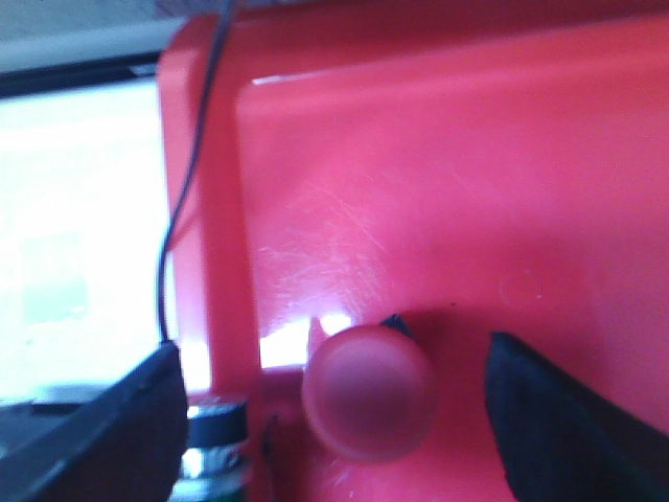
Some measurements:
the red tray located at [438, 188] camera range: 0.221 m
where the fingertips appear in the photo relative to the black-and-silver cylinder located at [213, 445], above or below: above
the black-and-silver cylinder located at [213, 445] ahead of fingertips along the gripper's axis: 0.022 m
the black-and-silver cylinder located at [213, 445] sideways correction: left 0.037 m
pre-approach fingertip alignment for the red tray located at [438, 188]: right 0.042 m, up 0.013 m
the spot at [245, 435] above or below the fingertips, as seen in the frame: below
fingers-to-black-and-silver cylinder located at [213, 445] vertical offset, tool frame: down 0.038 m
